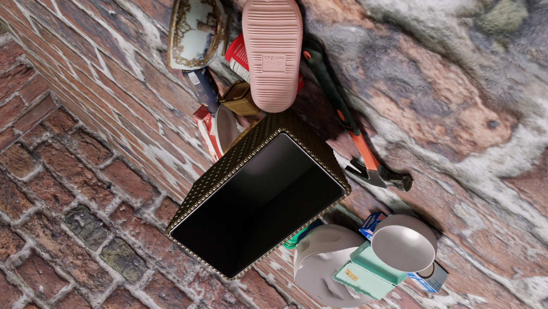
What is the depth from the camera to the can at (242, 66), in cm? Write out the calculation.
Opposite edges: (229, 46), (298, 92)
Physical span across the line of sight: about 15.4 cm
Span in the image = sqrt((298 - 229)^2 + (92 - 46)^2) = 83 px
Focal length: about 390 px
Distance = focal length * physical span / span in the image = 390 * 15.4 / 83 = 72.4 cm
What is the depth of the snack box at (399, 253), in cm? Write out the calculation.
Opposite edges: (366, 218), (447, 275)
Physical span across the line of sight: about 23.7 cm
Span in the image = sqrt((447 - 366)^2 + (275 - 218)^2) = 99 px
Distance = focal length * physical span / span in the image = 390 * 23.7 / 99 = 93.4 cm
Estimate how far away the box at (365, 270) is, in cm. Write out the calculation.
Opposite edges: (350, 254), (392, 289)
Physical span across the line of sight: about 14.3 cm
Span in the image = sqrt((392 - 350)^2 + (289 - 254)^2) = 55 px
Distance = focal length * physical span / span in the image = 390 * 14.3 / 55 = 101.4 cm
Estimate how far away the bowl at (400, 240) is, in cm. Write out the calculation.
Opposite edges: (371, 243), (437, 243)
Physical span across the line of sight: about 14.4 cm
Span in the image = 437 - 371 = 66 px
Distance = focal length * physical span / span in the image = 390 * 14.4 / 66 = 85.1 cm
